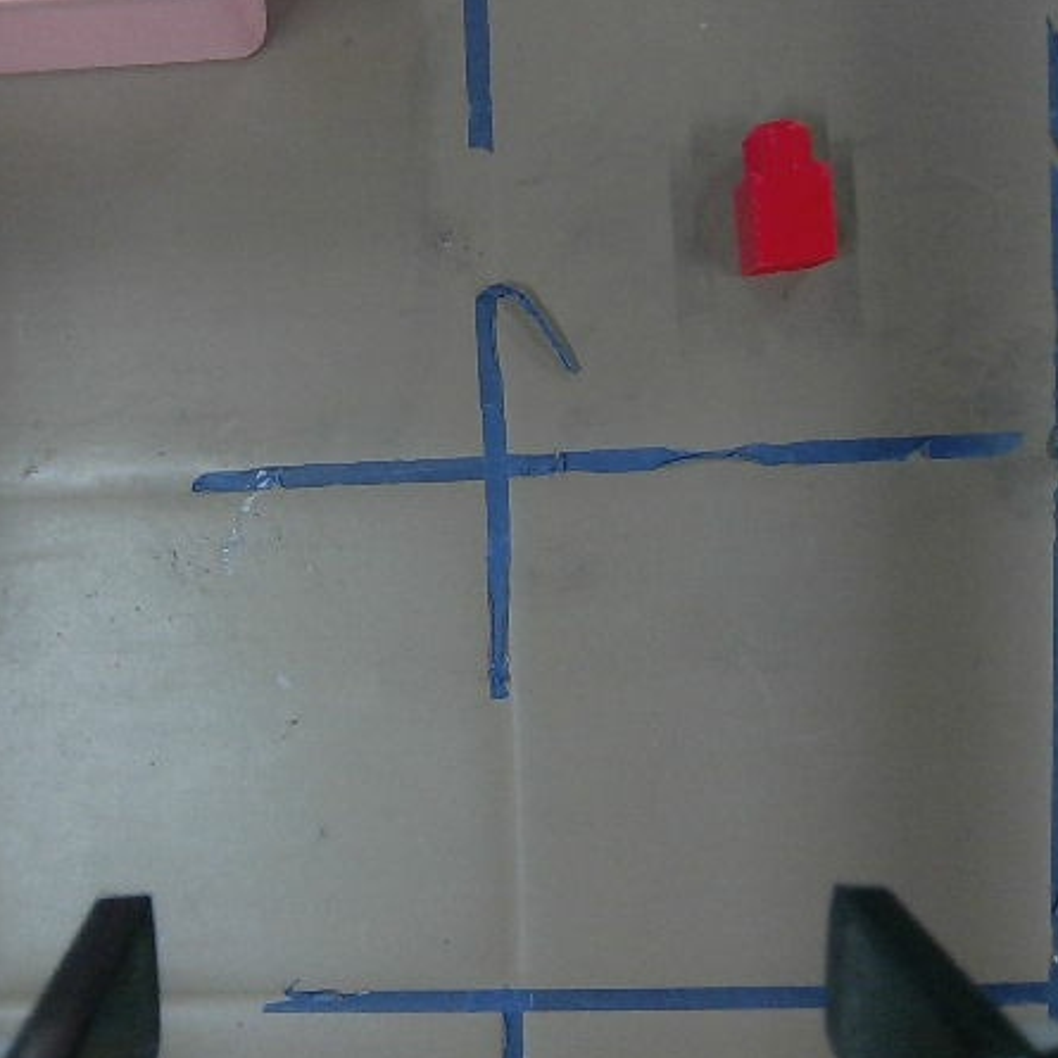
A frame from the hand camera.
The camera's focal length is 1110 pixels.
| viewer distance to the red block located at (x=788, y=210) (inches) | 17 |
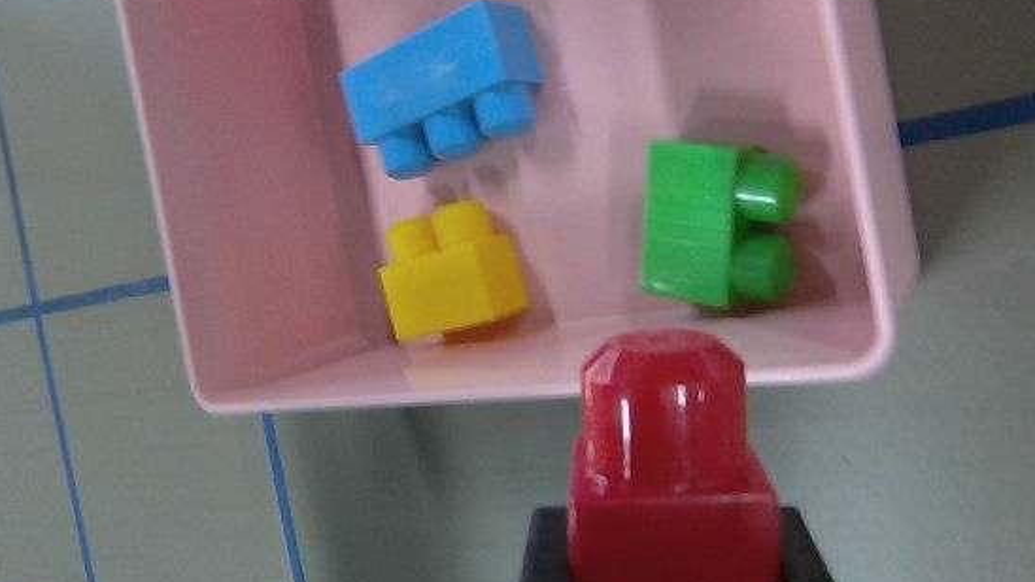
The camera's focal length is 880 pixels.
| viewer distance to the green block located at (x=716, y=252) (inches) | 13 |
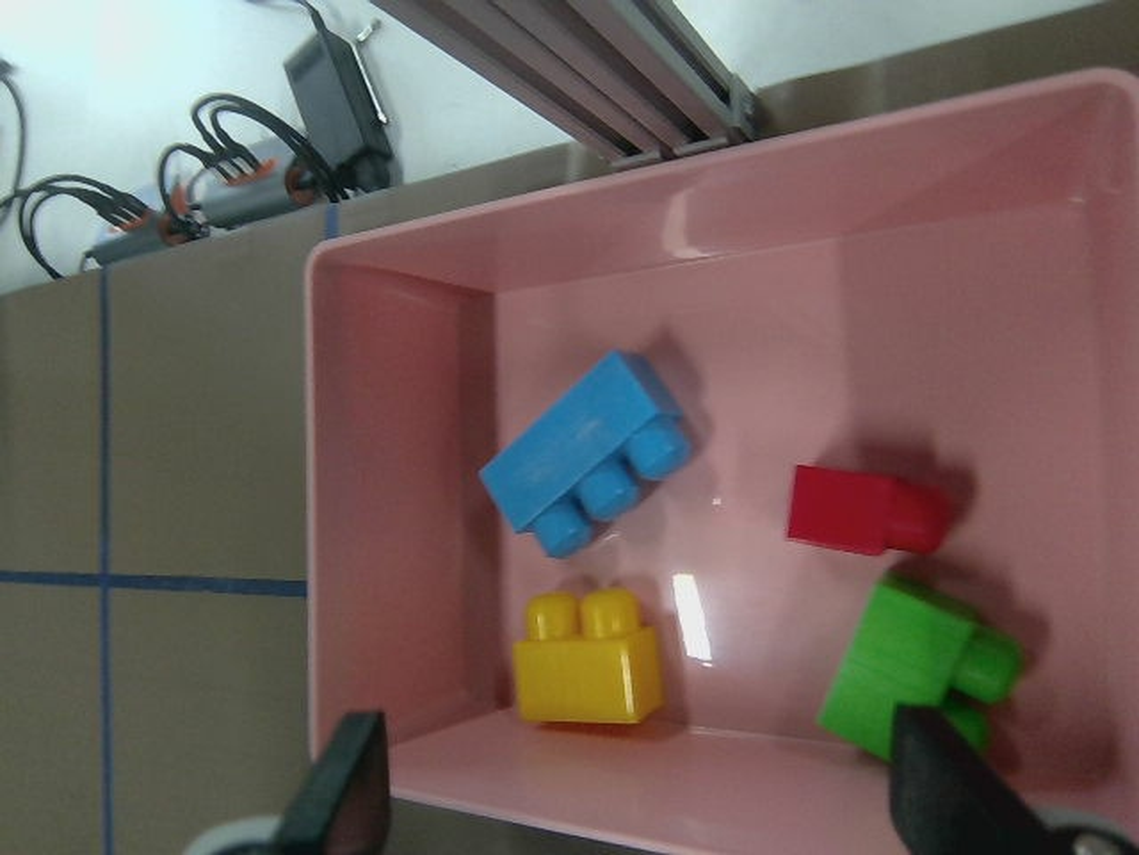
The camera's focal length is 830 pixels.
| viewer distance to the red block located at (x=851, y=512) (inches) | 13 |
